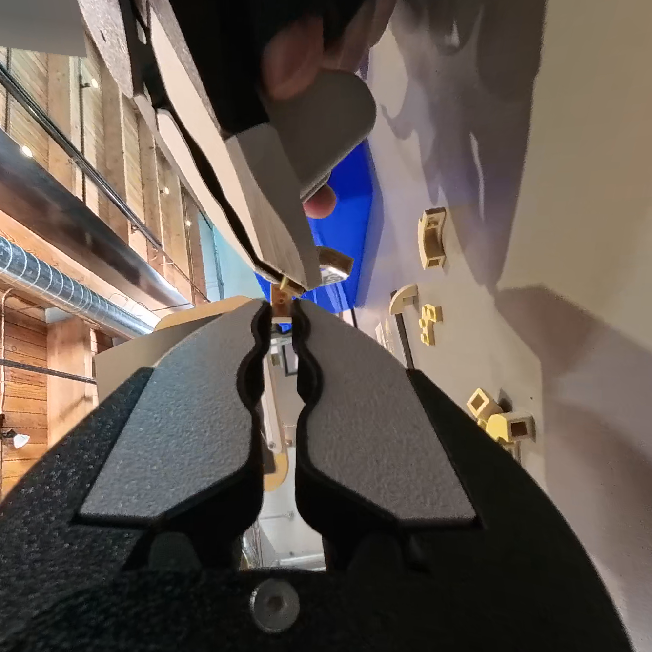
What depth would a depth sensor at the camera report for the small tan toy brick located at (x=280, y=305) (cm)? Reply in plain English. -> Looks like 14.1 cm.
How far away does the spot at pixel (x=265, y=339) sit from the point where this was shot (cm)? Reply in plain English. -> Roughly 12.1 cm from the viewpoint.
From the viewpoint of this shot, is the counter located at (x=649, y=172) under 3 cm away? -> no
